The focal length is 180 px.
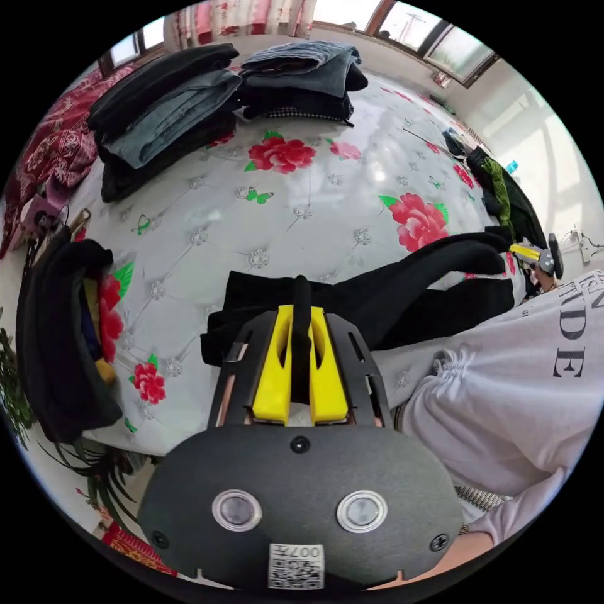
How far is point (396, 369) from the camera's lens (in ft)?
1.06

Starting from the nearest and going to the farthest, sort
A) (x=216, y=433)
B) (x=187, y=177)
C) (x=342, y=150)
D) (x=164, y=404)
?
(x=216, y=433)
(x=164, y=404)
(x=187, y=177)
(x=342, y=150)

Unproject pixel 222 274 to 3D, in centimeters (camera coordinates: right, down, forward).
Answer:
(-14.9, -5.6, 29.7)

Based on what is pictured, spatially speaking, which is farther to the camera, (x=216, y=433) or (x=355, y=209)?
(x=355, y=209)

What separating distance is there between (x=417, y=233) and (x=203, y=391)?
0.58 m

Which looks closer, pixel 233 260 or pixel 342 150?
pixel 233 260

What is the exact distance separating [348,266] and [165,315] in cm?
36.4

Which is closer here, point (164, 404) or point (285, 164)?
point (164, 404)

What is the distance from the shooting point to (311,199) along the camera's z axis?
336mm

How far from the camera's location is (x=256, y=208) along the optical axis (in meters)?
0.32

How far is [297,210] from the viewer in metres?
0.33

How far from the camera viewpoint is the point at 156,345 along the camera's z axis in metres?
0.26

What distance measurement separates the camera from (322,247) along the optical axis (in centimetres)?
32.8

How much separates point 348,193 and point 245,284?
305 mm

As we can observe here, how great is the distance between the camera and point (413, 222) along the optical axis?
1.209 feet

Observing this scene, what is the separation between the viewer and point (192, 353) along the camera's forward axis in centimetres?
27.5

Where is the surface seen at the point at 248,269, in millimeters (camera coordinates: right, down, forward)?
(-101, -65, 305)

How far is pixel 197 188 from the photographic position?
302 mm

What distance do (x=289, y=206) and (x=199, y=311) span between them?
27.0cm

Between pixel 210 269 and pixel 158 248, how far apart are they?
0.456 ft

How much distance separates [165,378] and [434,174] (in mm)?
964

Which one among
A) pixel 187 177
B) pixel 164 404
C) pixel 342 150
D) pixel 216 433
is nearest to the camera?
pixel 216 433

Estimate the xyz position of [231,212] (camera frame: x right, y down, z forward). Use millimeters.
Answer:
(-147, -187, 309)
